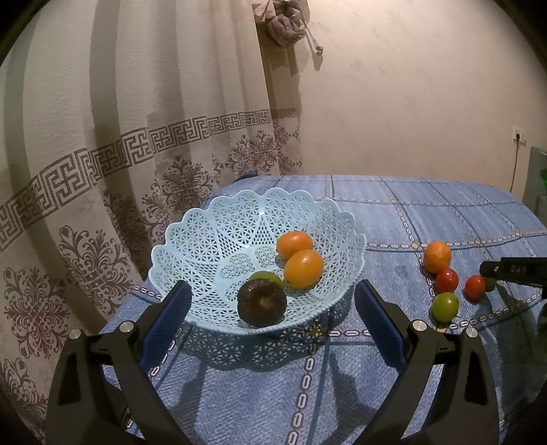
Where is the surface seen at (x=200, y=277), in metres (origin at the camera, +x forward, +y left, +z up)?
(0.224, 0.080, -0.060)

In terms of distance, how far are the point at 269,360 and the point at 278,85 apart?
1.108 meters

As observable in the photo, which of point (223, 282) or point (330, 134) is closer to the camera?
point (223, 282)

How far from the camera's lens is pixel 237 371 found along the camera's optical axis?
0.455 feet

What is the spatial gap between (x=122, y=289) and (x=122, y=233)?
4.81 inches

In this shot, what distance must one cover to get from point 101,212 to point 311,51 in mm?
1155

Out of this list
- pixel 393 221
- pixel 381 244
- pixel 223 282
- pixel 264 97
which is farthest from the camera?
pixel 264 97

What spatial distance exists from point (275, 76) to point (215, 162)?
0.677 meters

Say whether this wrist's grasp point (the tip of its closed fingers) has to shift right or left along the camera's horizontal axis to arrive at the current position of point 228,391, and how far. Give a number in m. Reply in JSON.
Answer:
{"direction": "left", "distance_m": 0.032}

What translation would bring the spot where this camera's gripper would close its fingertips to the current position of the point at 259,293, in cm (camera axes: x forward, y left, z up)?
(2.2, 0.8, -1.8)

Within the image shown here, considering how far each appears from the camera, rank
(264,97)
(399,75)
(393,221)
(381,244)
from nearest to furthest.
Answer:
(381,244)
(393,221)
(264,97)
(399,75)

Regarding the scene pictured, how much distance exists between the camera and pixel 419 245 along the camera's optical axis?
9.19 inches

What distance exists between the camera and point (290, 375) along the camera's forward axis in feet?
0.431

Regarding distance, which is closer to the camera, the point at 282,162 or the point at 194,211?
the point at 194,211

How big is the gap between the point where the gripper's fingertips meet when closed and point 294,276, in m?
0.070

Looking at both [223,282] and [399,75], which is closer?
[223,282]

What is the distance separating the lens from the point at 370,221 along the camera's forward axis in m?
0.293

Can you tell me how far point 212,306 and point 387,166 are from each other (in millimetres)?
1131

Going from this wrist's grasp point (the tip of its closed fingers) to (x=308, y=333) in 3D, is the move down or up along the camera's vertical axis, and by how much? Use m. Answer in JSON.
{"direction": "down", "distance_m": 0.060}

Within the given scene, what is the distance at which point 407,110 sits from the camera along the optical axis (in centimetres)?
80.5

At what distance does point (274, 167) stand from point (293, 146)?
1.309 ft

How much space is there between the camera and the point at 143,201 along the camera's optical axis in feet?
0.879

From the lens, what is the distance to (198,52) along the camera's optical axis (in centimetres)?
34.3

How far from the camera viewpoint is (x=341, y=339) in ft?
0.497

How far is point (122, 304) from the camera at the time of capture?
19.9 cm

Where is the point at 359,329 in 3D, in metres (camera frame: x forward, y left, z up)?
(0.156, -0.077, -0.092)

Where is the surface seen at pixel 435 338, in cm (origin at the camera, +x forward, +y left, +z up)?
(5.3, -6.3, -4.4)
